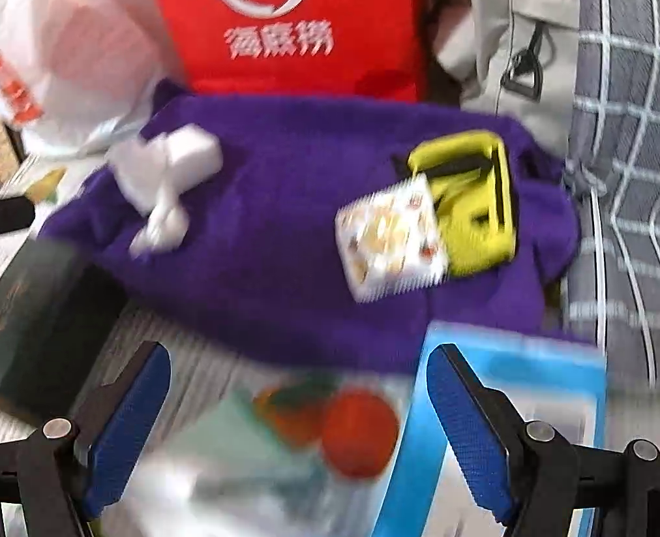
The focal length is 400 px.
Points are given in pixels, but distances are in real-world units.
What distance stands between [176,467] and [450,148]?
0.267 meters

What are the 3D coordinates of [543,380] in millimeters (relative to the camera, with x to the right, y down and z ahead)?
(89, 47, 146)

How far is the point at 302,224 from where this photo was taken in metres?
0.286

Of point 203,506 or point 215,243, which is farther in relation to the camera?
point 215,243

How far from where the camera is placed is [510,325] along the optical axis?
18.7cm

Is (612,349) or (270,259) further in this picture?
(270,259)

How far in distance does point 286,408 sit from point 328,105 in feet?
0.795

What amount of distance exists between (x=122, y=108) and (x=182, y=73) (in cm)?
7.3

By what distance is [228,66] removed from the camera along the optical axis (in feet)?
1.074

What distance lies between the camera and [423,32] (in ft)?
0.950

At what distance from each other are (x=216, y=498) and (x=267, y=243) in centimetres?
17.2

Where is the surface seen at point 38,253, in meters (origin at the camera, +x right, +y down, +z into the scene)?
(-0.197, -0.007, 0.220)

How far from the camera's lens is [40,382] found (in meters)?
0.188

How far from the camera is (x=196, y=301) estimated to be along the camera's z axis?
8.55 inches

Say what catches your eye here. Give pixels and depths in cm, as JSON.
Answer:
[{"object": "purple towel", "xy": [291, 242], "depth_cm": 27.7}, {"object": "white sponge block", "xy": [187, 154], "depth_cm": 29.8}, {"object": "crumpled white tissue", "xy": [161, 216], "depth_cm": 27.4}, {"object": "yellow pouch", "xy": [477, 196], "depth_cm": 24.4}, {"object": "dark green booklet", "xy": [30, 320], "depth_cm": 18.8}, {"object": "grey bag", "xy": [513, 20], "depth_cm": 24.0}]

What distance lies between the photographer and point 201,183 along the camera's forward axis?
31.9 centimetres

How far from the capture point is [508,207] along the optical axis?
0.225 metres

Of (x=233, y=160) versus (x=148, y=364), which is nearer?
(x=148, y=364)
